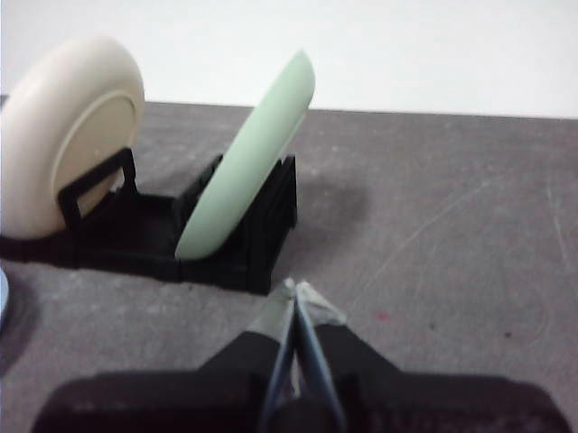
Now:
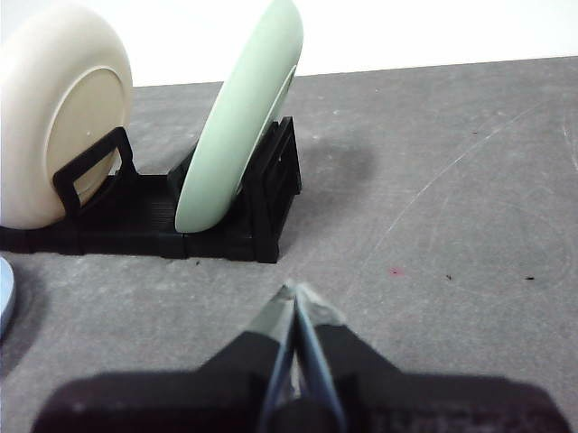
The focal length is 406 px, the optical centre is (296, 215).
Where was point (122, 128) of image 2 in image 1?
[129, 150]
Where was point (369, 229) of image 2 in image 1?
[359, 270]
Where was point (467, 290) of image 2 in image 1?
[448, 341]
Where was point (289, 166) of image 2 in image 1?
[288, 202]
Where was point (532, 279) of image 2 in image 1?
[509, 335]
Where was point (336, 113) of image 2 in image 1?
[335, 149]
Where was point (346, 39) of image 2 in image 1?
[350, 79]
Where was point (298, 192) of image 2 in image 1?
[293, 226]
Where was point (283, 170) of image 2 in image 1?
[282, 206]
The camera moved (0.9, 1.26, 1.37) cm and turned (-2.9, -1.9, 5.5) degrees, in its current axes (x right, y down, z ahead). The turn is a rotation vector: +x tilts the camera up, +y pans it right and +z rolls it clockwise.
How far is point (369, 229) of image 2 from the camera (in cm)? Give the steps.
Match in image 1: (359, 270)
Lens distortion: small
With the camera's turn undone = (359, 270) rotated by (2.9, 1.9, -5.5) degrees = (376, 243)
Parallax in y = 243 - 229 = 14 px
Pixels from centre = 243 - 215 = 28 px
Depth = (focal length * move down - pixels from centre * move ahead) / parallax = (406 * 1.26 - 28 * 1.37) / 14 = (511.56 - 38.36) / 14 = 473.2 / 14 = 33.8 cm
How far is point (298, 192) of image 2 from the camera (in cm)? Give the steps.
Match in image 1: (293, 226)
Lens distortion: small
With the camera's turn undone = (293, 226) rotated by (2.9, 1.9, -5.5) degrees = (307, 205)
Parallax in y = 205 - 192 = 13 px
Pixels from centre = 205 - 215 = -10 px
Depth = (focal length * move down - pixels from centre * move ahead) / parallax = (406 * 1.26 - (-10) * 1.37) / 13 = (511.56 - (-13.7)) / 13 = 525.26 / 13 = 40.4 cm
